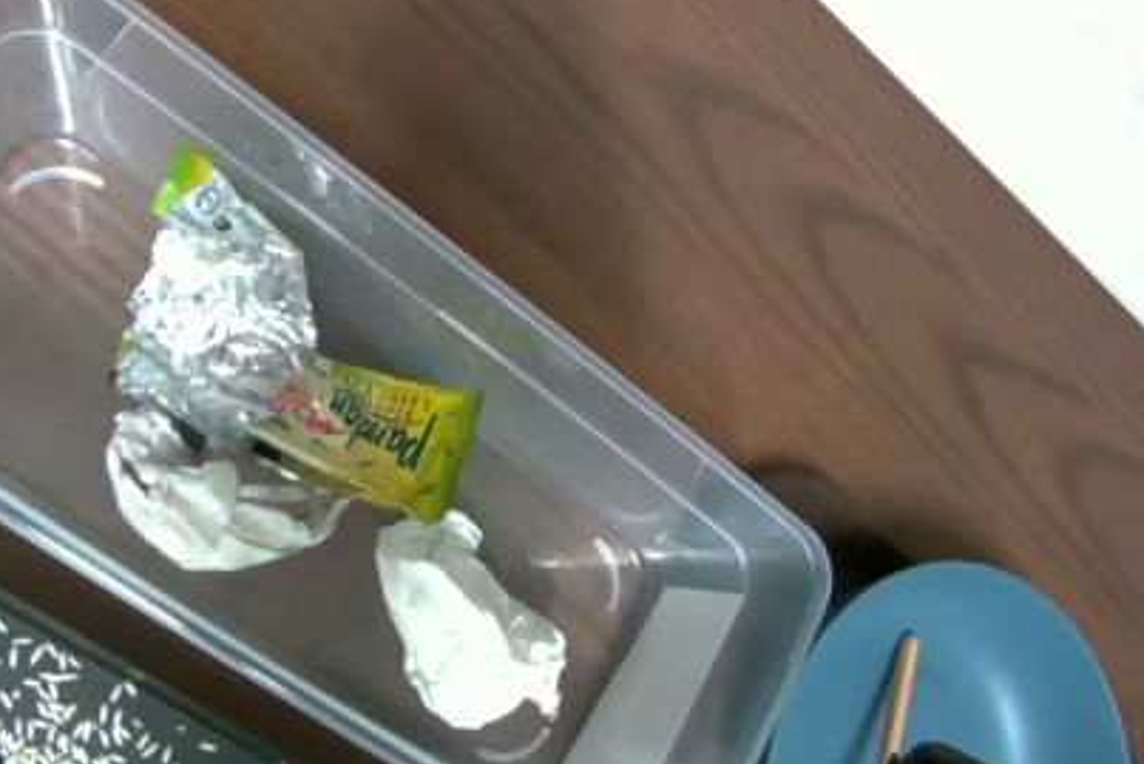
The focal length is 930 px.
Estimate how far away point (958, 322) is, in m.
0.47
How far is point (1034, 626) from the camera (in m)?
0.41
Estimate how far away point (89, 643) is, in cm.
31.8
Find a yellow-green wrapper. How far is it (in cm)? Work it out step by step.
Pixel: (378, 430)
Edges: (276, 395), (463, 462)
Apparent size = √((463 − 276)² + (462 − 395)²) = 199 px
True size ≈ 6.8 cm
Depth = focal length × true size / apparent size = 930 × 6.8 / 199 = 31.8 cm
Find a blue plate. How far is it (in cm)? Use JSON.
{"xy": [1012, 691], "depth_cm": 43.2}
